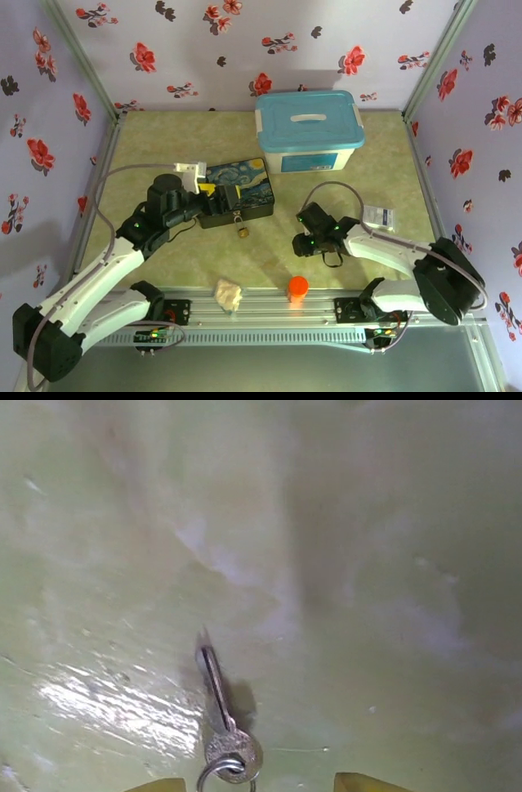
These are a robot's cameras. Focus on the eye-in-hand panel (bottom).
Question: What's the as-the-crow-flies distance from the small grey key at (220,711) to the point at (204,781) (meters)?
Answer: 0.020 m.

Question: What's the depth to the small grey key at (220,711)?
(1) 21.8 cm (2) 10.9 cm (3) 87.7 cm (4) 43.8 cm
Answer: (2)

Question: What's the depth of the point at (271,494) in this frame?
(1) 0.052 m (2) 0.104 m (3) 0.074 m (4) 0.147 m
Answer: (2)

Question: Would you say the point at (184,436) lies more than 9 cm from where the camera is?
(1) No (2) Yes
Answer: (2)

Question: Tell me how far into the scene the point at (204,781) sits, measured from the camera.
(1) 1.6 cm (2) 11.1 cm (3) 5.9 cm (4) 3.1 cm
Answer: (2)

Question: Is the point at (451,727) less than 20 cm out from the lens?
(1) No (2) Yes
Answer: (2)

